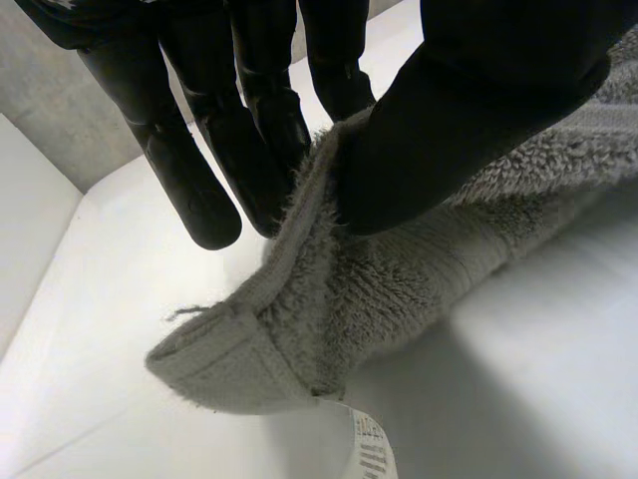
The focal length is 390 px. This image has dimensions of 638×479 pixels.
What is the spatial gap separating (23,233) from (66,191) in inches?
5.75

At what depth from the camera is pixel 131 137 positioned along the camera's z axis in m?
0.65

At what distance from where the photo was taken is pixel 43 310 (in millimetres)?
408

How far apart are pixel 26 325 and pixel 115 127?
36.4cm

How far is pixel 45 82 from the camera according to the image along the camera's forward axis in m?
0.58

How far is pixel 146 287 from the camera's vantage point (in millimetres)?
358

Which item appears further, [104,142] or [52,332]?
[104,142]

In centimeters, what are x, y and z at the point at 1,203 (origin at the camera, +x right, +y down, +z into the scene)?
(-40.0, -5.0, 48.7)

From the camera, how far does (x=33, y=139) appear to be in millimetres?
609

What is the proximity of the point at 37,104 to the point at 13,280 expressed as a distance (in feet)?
1.00

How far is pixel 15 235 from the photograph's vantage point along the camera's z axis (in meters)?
0.48

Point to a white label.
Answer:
(371, 448)

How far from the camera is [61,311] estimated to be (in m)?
0.39

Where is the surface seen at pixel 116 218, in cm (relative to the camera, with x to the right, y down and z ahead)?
(-26.5, -3.2, 50.6)

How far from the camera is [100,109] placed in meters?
0.62

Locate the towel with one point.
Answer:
[350, 299]

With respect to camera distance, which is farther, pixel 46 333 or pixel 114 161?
pixel 114 161

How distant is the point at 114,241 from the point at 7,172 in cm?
21.9
